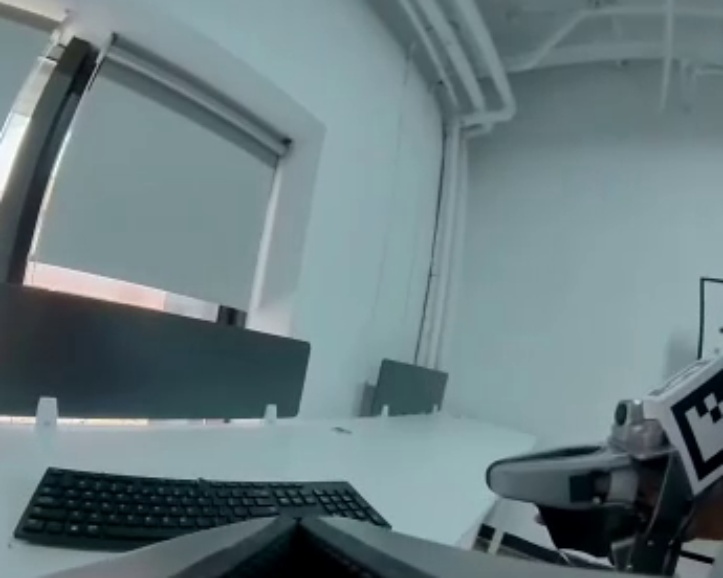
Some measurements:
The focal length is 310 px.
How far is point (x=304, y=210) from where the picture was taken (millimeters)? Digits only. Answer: 1051
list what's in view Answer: A black keyboard, a white desk, dark divider panels, a window with a roller blind, white pipes, and a grey and black device with a black-and-white marker.
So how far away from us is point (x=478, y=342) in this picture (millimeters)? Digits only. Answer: 1966
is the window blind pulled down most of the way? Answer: Yes, it covers most of the window, with a bright gap left at the bottom.
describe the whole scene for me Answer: This looks like an office with white walls, a white desk along the wall and dark divider panels on it. A window with a roller blind pulled most of the way down is at the left, and white pipes run along the wall and ceiling. Part of a mechanical device with a black-and-white marker sticks in from the right.
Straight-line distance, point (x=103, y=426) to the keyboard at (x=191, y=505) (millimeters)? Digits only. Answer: 353
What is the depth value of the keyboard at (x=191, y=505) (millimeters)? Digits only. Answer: 267
